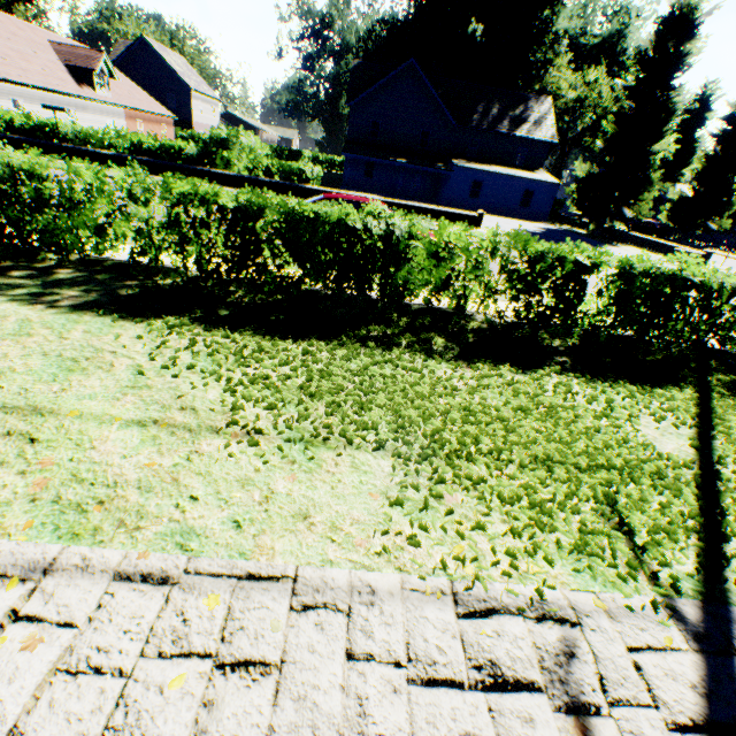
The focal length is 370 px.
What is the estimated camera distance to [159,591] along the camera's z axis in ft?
7.66

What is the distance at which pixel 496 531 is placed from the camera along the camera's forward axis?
10.3ft

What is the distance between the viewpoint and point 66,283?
621cm

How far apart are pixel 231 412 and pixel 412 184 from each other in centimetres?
4031

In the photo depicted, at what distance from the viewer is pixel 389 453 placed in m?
3.79

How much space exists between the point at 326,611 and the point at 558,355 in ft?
19.9

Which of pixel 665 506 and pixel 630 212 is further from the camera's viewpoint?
pixel 630 212

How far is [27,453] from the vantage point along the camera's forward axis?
3.10 metres

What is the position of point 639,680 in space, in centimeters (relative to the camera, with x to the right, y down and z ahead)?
(171, 197, 232)

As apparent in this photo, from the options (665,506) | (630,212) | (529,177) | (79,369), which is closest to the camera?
(665,506)

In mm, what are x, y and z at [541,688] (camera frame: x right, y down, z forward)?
(1034, 1914, 2199)

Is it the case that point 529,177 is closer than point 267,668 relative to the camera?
No

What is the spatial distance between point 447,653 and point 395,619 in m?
0.37

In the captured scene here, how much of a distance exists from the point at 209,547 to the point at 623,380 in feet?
21.4

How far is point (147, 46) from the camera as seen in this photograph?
146ft

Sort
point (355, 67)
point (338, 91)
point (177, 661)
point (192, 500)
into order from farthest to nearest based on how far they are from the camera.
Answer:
point (338, 91) > point (355, 67) > point (192, 500) > point (177, 661)

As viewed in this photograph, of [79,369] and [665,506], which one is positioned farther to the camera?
[79,369]

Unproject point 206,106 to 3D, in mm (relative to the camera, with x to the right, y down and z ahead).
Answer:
(-22571, -36547, 51406)

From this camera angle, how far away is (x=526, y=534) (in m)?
3.17

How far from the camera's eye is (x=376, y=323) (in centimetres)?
664

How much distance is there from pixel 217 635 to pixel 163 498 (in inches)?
46.5

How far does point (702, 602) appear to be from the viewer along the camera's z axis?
2.86 meters

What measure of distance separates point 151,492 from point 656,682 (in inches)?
147
